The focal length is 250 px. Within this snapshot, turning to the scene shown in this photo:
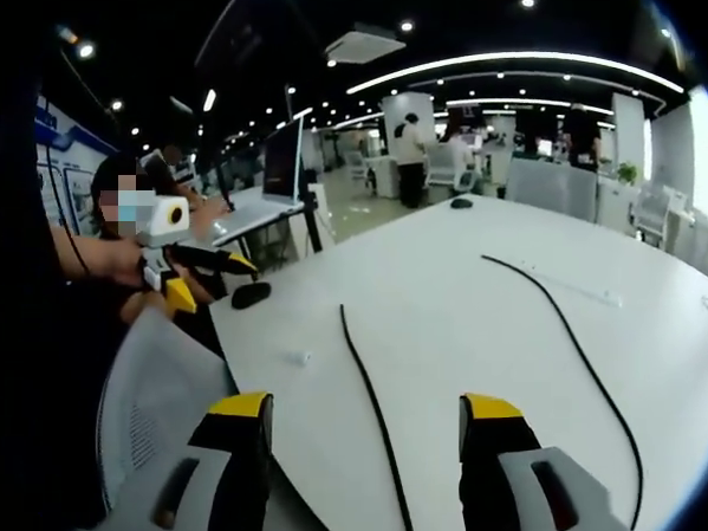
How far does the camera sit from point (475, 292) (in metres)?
0.44

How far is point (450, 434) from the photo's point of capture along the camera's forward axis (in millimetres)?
213

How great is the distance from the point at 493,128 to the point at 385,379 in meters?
6.04

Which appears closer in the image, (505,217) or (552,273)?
(552,273)

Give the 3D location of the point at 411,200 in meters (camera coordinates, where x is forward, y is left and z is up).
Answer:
(3.657, -0.878, 0.995)

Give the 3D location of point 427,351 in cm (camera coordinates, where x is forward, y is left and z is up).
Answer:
(33.5, -10.6, -12.4)

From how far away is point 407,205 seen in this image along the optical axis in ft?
12.31

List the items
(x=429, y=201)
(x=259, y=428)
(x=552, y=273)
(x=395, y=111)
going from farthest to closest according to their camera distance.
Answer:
(x=395, y=111)
(x=429, y=201)
(x=552, y=273)
(x=259, y=428)

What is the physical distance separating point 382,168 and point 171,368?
425.4 cm

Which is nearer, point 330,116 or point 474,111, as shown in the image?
point 474,111

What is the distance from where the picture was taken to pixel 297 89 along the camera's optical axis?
3.92 metres

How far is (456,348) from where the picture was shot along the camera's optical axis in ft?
1.08

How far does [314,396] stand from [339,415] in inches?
1.84

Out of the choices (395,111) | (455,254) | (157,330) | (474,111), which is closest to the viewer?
(157,330)

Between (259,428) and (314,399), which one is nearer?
(259,428)

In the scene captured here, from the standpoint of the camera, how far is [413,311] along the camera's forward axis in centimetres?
42.3

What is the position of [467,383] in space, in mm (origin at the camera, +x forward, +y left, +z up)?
(270, -145, -150)

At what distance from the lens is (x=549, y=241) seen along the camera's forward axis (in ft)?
1.88

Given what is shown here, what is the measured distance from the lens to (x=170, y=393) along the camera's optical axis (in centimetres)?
21.2

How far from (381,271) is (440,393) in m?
0.34

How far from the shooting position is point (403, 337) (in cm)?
37.1

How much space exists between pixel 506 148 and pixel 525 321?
18.418 ft

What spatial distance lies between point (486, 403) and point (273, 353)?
36.3 cm
